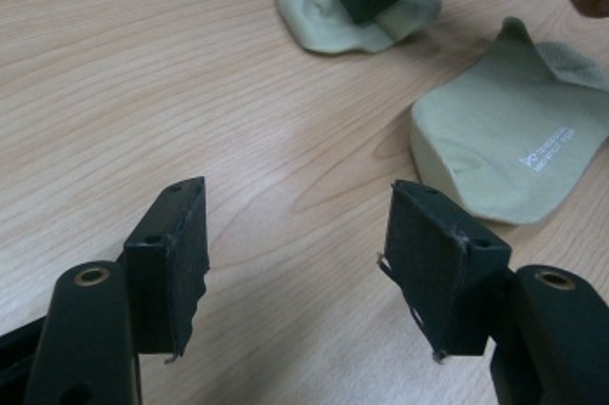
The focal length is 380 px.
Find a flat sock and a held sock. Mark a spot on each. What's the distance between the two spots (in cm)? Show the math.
Flat sock: pixel (513, 142), depth ~ 18.5 cm
Held sock: pixel (330, 25), depth ~ 21.1 cm
Gap across the image ~ 11.0 cm
Depth gap = 21.1 - 18.5 = 2.6 cm
Total distance = sqrt(gap across the image**2 + depth gap**2) = sqrt(11.0**2 + 2.6**2) = 11.3 cm
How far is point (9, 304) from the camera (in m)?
0.107
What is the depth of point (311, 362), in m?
0.114
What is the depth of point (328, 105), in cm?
18.0
